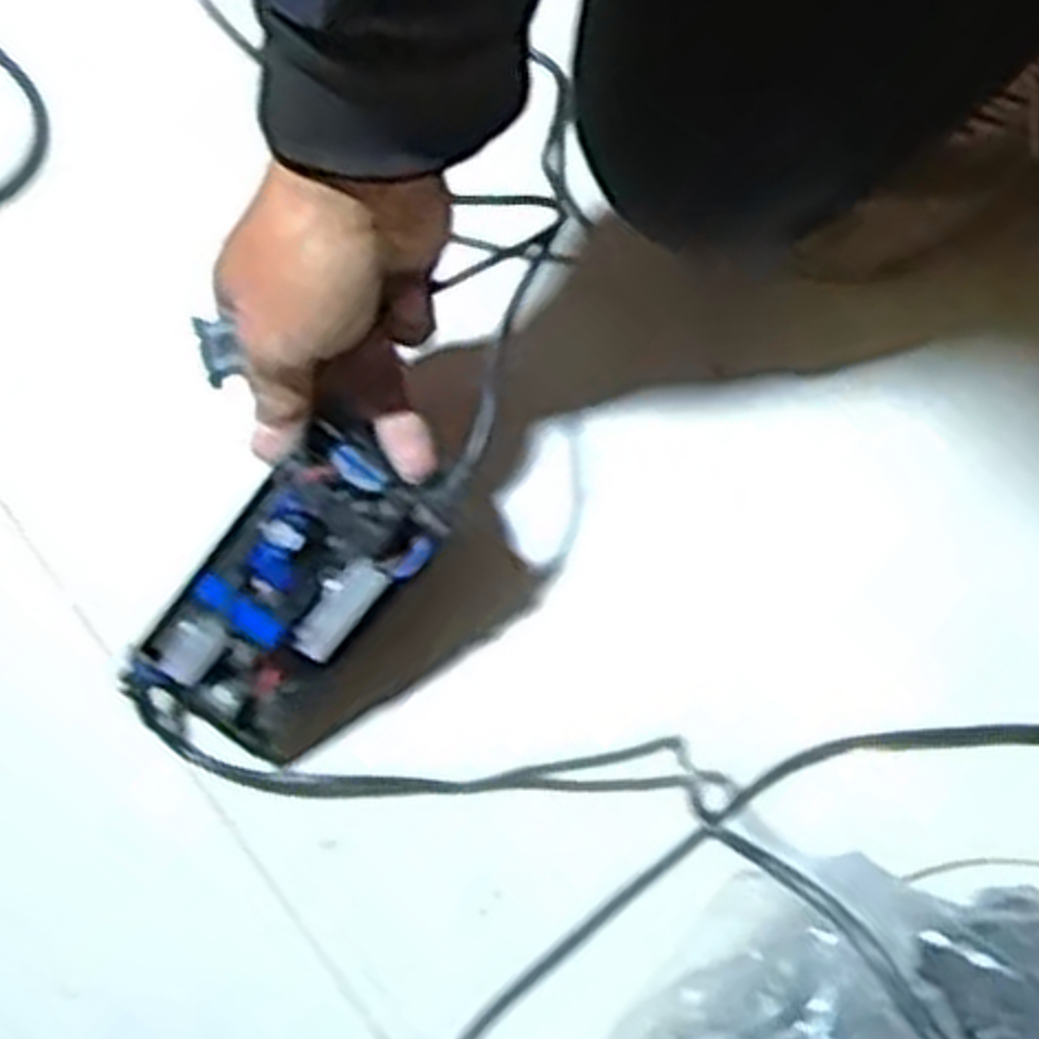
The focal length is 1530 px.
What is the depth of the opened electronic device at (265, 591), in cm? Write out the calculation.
Endpoints: (367, 430), (178, 707)
Physical size: about 13.4 cm
Size in the image = sqrt((367 - 178)^2 + (707 - 430)^2) = 335 px
Distance = focal length * physical size / size in the image = 1530 * 13.4 / 335 = 61.2 cm
